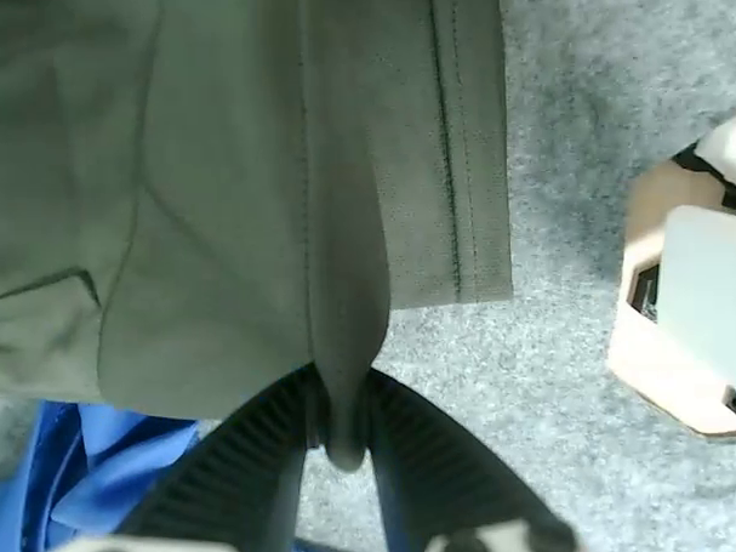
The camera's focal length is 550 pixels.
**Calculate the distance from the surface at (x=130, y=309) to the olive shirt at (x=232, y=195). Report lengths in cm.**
5 cm

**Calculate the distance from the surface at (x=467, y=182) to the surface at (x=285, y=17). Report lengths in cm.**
7 cm

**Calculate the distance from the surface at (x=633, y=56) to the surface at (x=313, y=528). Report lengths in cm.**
21 cm

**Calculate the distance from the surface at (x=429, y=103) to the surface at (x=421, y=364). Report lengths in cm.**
9 cm

